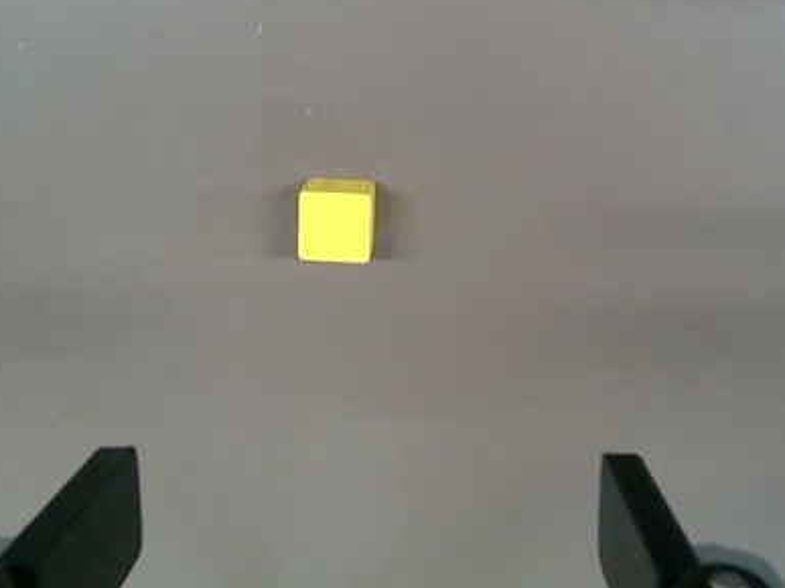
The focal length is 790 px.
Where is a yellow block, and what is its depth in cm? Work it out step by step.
Position in the image: (335, 209)
Edge pixels: (299, 221), (374, 221)
Size in the image = 374 - 299 = 75 px
Real size ≈ 5.1 cm
Distance from the camera = focal length * real size / size in the image = 790 * 5.1 / 75 = 53.7 cm
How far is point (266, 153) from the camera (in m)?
0.575
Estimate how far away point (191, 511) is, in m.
0.635
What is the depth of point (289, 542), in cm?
64.1
